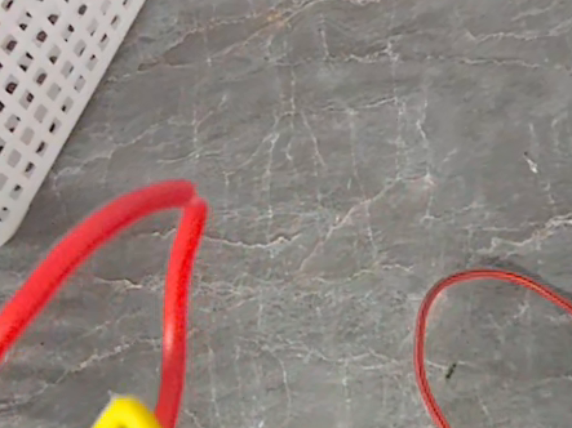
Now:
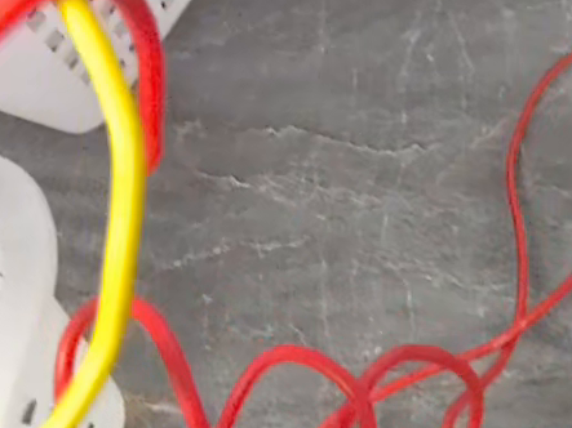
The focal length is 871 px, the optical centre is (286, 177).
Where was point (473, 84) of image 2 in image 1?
[325, 178]
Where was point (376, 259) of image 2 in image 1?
[255, 343]
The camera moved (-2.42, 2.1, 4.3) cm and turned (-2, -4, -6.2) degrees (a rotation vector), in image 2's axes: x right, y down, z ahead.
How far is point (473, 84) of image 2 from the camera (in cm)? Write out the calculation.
Match in image 1: (325, 178)
Lens distortion: small, but non-square pixels can throw off triangulation
Depth: about 29.8 cm
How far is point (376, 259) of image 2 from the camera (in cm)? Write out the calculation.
Match in image 1: (255, 343)
Lens distortion: small, but non-square pixels can throw off triangulation
Depth: about 28.6 cm
